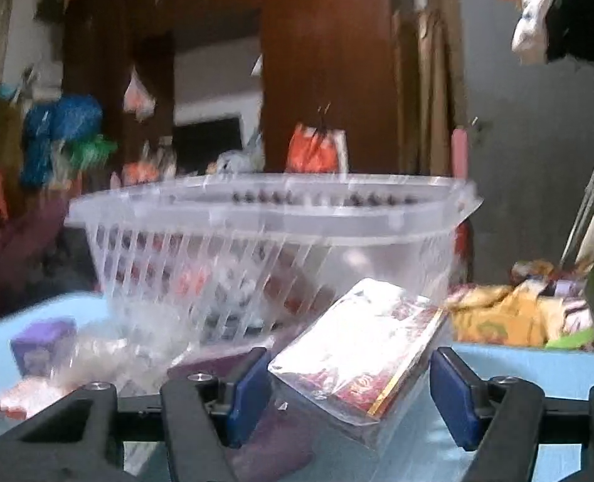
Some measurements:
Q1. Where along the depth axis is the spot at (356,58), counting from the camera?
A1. around 233.7 cm

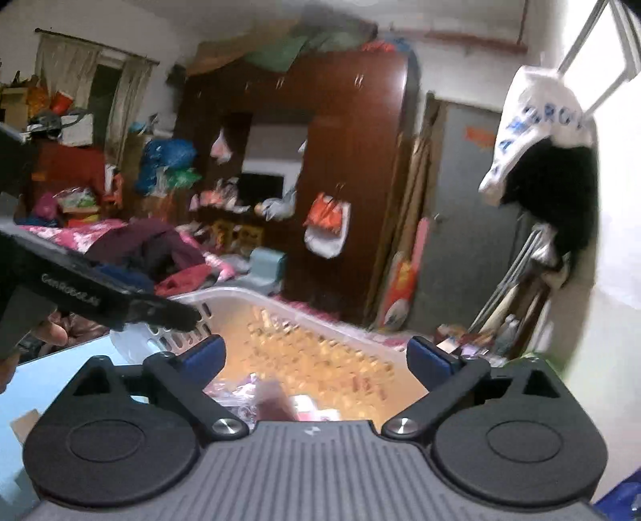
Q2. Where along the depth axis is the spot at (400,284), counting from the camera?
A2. around 241.9 cm

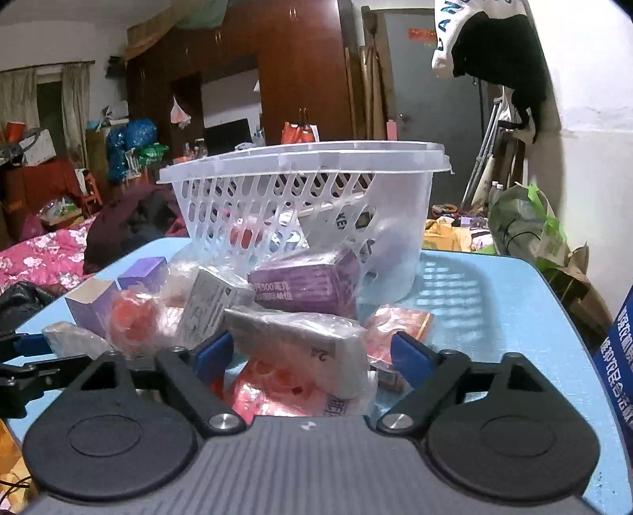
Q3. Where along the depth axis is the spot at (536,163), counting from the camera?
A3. around 97.5 cm

